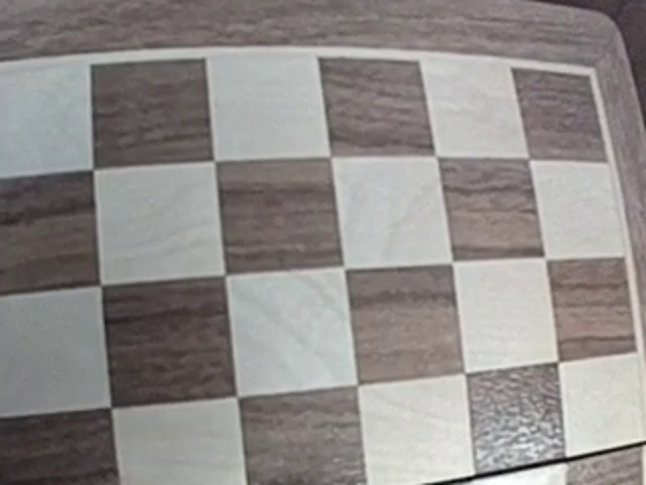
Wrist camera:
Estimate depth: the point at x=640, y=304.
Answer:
19.7 centimeters.
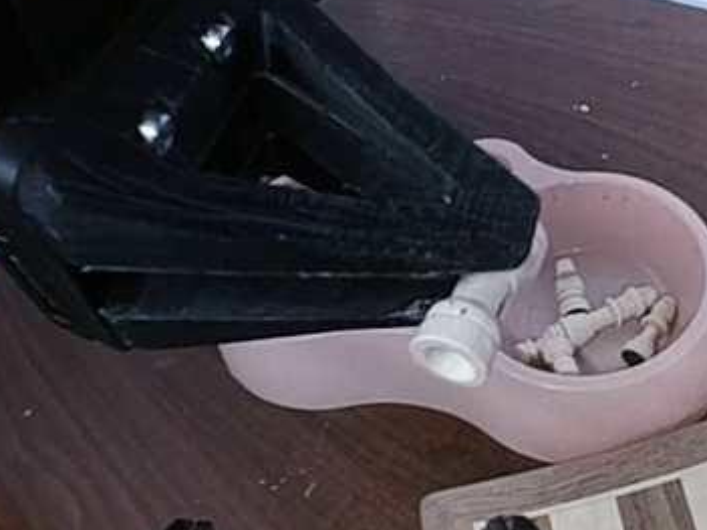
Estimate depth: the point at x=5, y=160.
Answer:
9.4 centimeters.
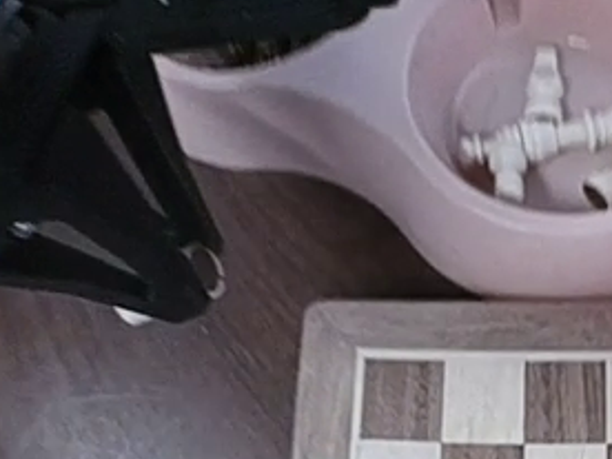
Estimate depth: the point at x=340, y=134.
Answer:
30.4 centimeters.
